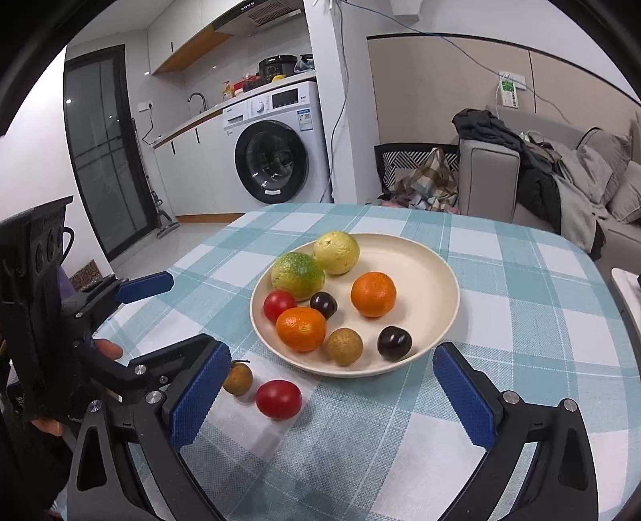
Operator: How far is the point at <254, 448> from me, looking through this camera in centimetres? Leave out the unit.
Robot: 13.5
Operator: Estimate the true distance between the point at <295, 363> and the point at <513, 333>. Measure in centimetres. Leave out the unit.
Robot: 19.2
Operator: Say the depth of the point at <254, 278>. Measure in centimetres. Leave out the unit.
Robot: 30.4
